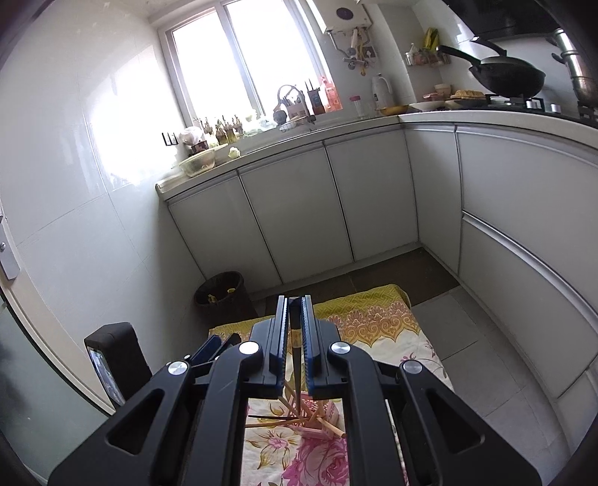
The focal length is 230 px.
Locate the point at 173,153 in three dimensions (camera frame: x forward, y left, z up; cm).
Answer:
(116.2, 72.7, 55.9)

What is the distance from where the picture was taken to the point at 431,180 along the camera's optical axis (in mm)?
841

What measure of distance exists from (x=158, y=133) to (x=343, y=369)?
1.41 metres

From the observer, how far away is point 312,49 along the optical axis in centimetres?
116.5

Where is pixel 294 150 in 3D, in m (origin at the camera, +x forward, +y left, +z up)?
(0.931, 0.004, 0.416)

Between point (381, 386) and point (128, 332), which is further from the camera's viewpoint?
point (128, 332)

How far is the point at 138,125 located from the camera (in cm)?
82.2

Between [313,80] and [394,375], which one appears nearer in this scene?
[394,375]

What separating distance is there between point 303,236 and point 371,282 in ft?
1.41

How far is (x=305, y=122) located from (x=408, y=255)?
38.69 inches

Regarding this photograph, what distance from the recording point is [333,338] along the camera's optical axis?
0.09 metres

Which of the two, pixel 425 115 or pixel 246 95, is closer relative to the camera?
pixel 425 115

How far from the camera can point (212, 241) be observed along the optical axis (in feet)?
3.59

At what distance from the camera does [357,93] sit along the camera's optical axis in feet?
4.06

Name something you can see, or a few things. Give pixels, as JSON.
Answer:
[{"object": "dark chopstick", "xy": [296, 359]}]

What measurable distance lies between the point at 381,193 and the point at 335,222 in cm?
26.9

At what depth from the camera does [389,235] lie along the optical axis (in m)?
1.15

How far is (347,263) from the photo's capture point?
120.4 centimetres
